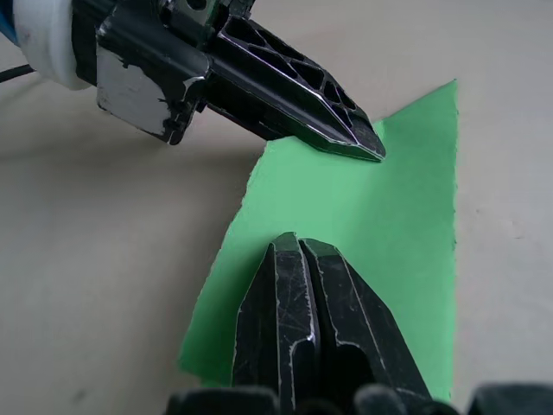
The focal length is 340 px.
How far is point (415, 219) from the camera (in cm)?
11.6
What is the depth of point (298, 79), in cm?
11.5
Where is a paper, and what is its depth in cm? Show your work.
Position in the image: (386, 213)
Endpoints: (231, 225), (455, 241)
Size in the image = sqrt((455 - 231)^2 + (241 - 225)^2) = 225 px
Real size: about 7.2 cm
Depth = focal length * real size / size in the image = 340 * 7.2 / 225 = 10.9 cm
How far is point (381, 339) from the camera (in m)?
0.06
